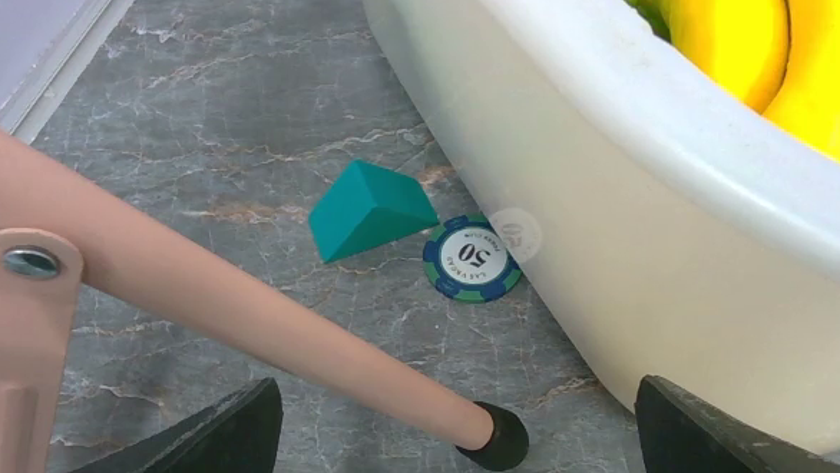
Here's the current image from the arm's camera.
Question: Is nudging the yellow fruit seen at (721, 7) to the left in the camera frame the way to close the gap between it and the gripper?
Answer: yes

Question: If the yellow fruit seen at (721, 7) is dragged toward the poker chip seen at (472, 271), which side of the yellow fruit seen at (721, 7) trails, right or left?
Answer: right

